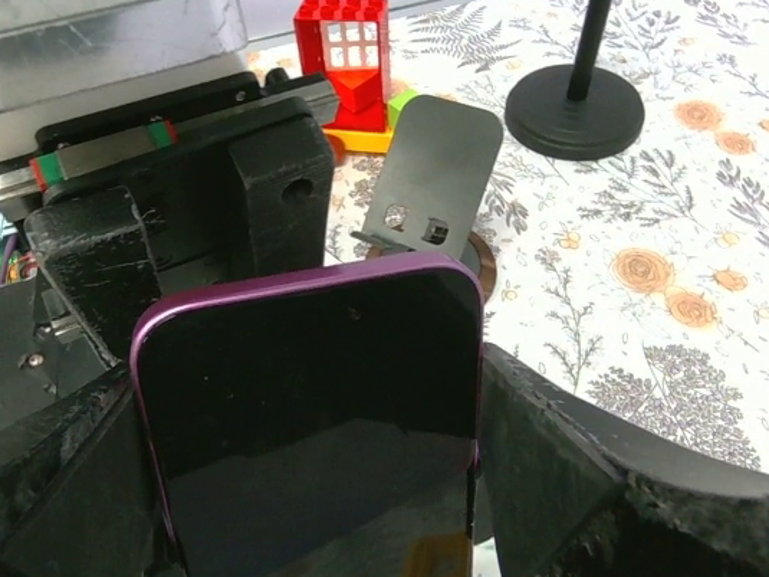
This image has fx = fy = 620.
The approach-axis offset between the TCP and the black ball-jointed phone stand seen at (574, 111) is 13.9 inches.
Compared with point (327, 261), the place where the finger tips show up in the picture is lower.
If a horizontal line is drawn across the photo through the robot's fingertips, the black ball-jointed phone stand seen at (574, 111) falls above it.
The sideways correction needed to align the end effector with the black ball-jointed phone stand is 8.2 inches to the right.
